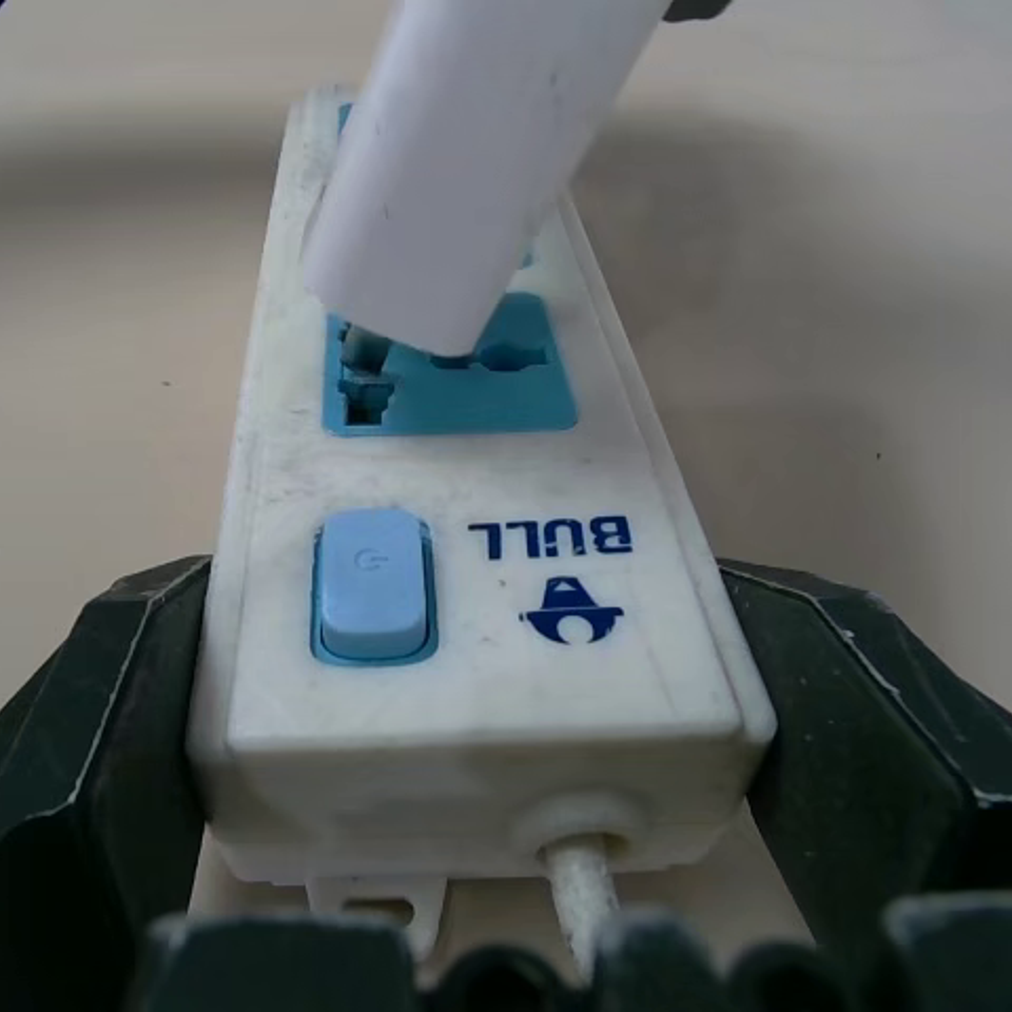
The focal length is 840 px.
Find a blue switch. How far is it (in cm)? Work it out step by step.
Location: (374, 559)
Edge pixels: (317, 586), (429, 586)
Size in pixels = 429 - 317 = 112 px
Physical size ~ 1.1 cm
Depth = focal length * physical size / size in pixels = 840 * 1.1 / 112 = 8.3 cm
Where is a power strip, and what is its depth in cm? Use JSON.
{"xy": [473, 663], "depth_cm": 7.9}
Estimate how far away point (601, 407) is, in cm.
10.5
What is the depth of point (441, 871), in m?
0.09
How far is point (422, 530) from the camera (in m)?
0.09
